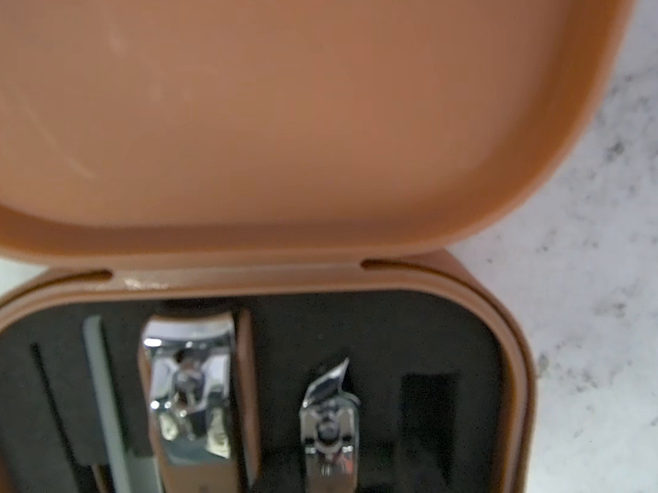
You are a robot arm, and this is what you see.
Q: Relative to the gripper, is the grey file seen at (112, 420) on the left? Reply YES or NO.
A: YES.
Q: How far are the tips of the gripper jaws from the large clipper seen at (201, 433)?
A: 3.8 cm.
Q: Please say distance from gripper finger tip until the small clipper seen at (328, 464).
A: 1.5 cm.
